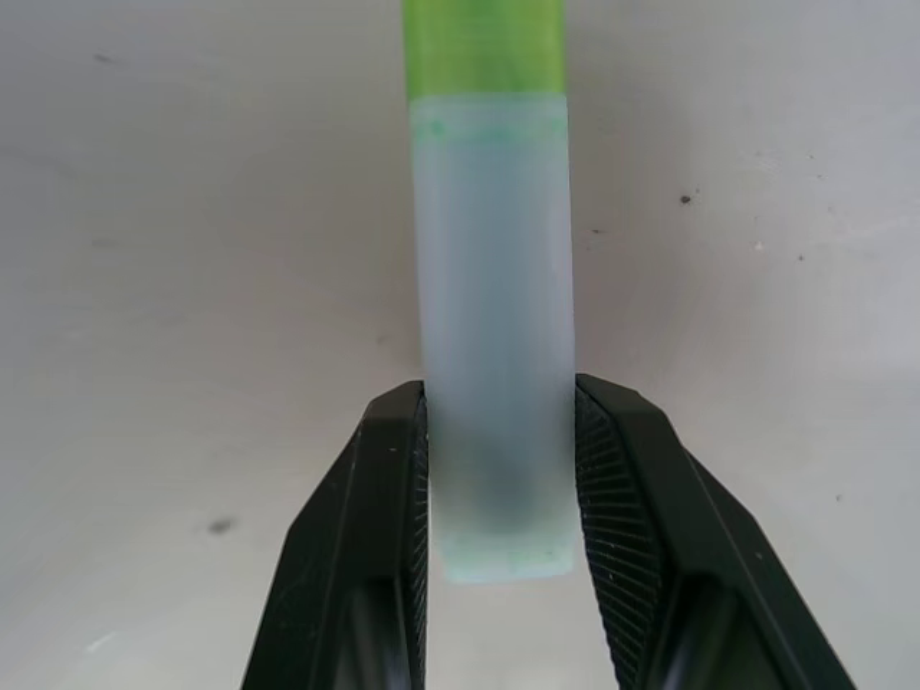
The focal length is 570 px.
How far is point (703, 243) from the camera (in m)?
0.125
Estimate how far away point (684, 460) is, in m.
0.068
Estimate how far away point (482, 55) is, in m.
0.075
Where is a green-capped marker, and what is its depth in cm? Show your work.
Position in the image: (492, 331)
Opposite edges: (419, 292), (571, 285)
Apparent size = √((571 − 419)² + (292 − 285)²) = 152 px
Actual size ≈ 2.3 cm
Distance = focal length × actual size ÷ apparent size = 570 × 2.3 ÷ 152 = 8.6 cm
